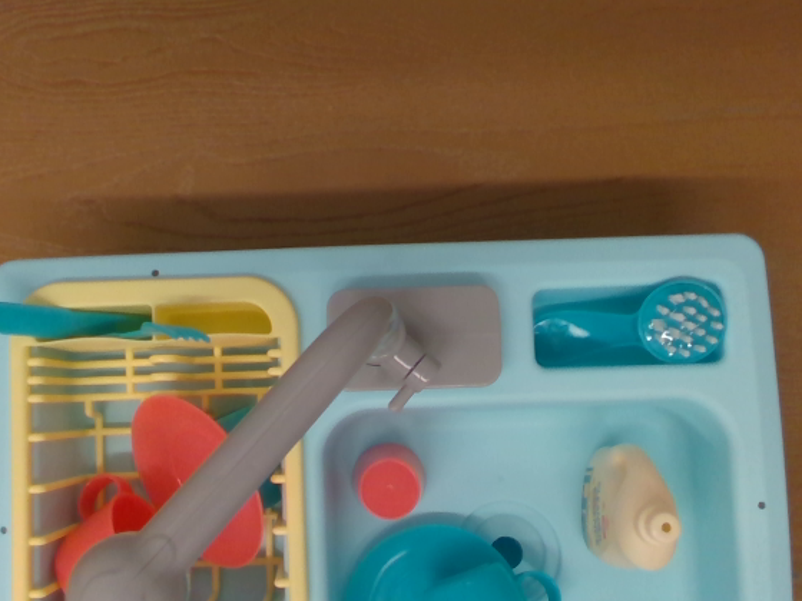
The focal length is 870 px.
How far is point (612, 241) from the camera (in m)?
0.432
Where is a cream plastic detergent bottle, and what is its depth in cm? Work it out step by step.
Pixel: (629, 505)
Edge pixels: (631, 445), (631, 568)
Size in the image = 568 - 445 = 123 px
Actual size ≈ 6.1 cm
Depth = focal length × actual size / size in the image = 870 × 6.1 / 123 = 43.1 cm
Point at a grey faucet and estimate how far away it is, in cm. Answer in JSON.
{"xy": [239, 462], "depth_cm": 25.5}
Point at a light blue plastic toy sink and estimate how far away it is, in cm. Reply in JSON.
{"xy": [733, 462], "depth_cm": 42.8}
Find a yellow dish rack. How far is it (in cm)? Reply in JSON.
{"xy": [49, 462], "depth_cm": 44.5}
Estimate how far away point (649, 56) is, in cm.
53.6
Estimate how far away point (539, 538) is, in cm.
48.6
